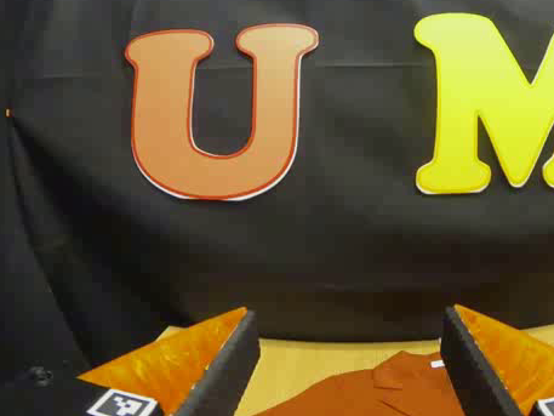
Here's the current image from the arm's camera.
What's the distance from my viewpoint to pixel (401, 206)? 55.1 centimetres.
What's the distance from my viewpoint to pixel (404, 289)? 59.8 centimetres.
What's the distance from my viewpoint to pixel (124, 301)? 74.3 centimetres.
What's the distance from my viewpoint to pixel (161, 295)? 71.7 centimetres.
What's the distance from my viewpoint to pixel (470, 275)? 56.4 centimetres.
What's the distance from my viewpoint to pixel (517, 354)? 9.6 centimetres.
